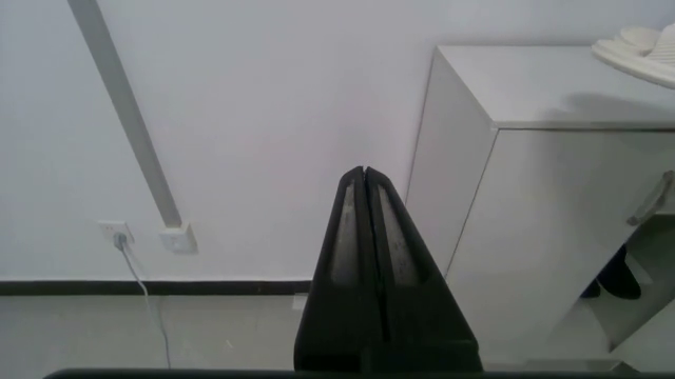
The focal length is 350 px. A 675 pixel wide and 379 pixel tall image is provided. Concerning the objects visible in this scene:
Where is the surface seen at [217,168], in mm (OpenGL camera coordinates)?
(-278, 61, -819)

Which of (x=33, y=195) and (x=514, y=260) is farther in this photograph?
(x=33, y=195)

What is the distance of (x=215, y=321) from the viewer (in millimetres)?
1062

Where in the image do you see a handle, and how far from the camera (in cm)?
(653, 200), 51.4 cm

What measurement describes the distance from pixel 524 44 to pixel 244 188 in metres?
0.707

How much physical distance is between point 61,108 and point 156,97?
200mm

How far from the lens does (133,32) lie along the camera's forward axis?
631 mm

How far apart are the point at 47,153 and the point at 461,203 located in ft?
2.911

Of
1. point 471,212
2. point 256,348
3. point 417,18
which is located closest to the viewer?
point 471,212

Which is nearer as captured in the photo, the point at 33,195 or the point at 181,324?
the point at 33,195

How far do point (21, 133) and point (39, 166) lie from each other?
0.087 metres

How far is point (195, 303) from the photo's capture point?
1.094m

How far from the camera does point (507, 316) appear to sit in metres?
0.761

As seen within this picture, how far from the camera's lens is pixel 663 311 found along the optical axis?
2.447ft

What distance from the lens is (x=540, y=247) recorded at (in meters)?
0.601

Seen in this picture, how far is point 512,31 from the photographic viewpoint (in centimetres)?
67.3

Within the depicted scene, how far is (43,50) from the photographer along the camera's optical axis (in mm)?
635

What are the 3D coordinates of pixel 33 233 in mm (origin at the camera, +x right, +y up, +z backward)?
(-812, -105, -915)
